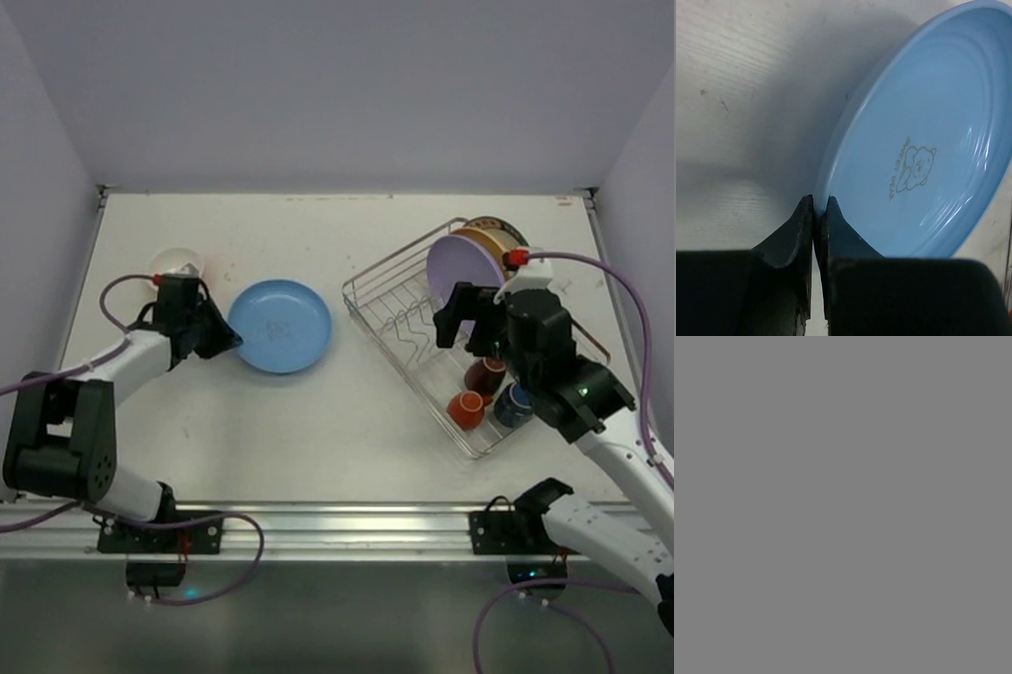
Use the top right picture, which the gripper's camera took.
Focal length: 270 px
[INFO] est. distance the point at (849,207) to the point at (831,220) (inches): 2.6
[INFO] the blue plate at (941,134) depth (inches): 7.6
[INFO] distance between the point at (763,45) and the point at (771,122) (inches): 1.6
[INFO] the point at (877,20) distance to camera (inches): 6.8
